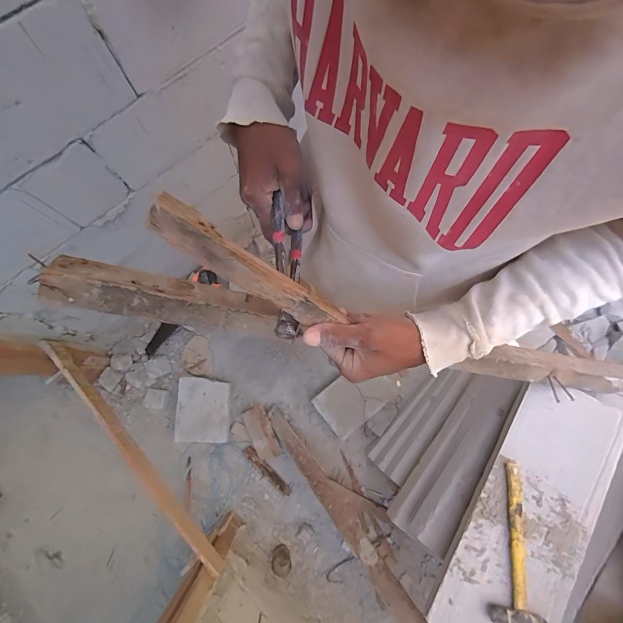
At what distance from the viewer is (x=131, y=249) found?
1017 millimetres

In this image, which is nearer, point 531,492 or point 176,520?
point 531,492

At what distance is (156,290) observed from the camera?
16.71 inches

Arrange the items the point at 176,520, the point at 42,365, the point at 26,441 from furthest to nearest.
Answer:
the point at 26,441 → the point at 176,520 → the point at 42,365

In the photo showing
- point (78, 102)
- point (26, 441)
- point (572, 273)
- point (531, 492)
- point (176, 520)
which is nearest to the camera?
point (572, 273)

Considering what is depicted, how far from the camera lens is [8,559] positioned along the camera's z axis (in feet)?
4.005

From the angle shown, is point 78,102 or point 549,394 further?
point 549,394

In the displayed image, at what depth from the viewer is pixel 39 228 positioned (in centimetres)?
72.9

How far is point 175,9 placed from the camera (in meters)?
0.613

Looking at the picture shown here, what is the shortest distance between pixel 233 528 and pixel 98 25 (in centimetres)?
137.8

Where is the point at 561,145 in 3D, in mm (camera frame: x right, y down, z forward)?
(140, -93, 183)

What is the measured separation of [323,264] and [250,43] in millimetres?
258

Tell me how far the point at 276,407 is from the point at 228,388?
20.9 centimetres

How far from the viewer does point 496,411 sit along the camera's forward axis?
0.893 meters

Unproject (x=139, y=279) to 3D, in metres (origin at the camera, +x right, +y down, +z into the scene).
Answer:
(-0.235, -0.043, 0.445)

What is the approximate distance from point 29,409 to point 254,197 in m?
1.770

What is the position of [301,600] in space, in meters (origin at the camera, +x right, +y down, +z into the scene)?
(-0.037, 1.069, 1.203)

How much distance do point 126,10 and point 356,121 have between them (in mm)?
580

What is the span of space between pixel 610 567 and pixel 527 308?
0.804 metres

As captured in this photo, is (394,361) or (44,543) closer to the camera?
(394,361)

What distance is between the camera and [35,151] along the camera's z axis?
61.1 centimetres

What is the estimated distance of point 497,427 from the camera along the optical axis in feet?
2.788

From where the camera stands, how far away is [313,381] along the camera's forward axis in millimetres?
1408
